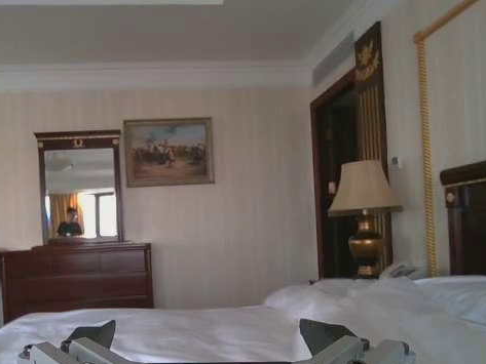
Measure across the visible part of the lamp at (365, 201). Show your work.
True size ≈ 58.5 cm
Opposite edges: (351, 252), (378, 161)
Apparent size = √((378 − 351)² + (252 − 161)²) = 95 px
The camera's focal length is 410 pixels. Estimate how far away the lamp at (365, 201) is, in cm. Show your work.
Depth = focal length × true size / apparent size = 410 × 58.5 / 95 = 252.5 cm
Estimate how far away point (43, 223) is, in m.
3.542
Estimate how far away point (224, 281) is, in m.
3.748
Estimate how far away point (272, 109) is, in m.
3.803
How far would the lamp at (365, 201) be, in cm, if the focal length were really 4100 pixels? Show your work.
Depth = focal length × true size / apparent size = 4100 × 58.5 / 95 = 2524.7 cm
